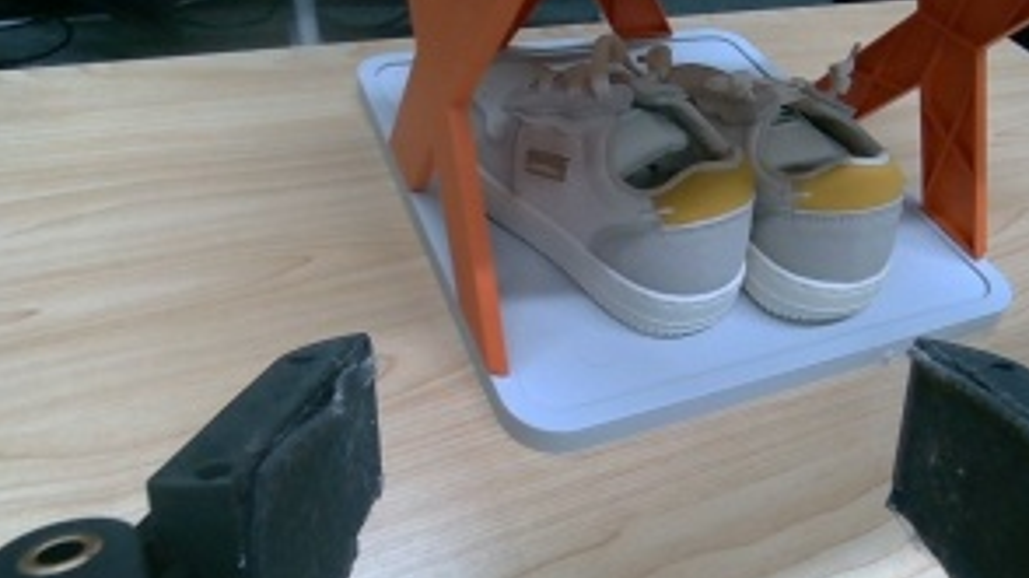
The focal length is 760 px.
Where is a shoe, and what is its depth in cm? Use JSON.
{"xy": [621, 187], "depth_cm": 26.4}
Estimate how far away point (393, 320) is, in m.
0.295
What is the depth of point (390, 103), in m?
0.380
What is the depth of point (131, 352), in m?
0.269
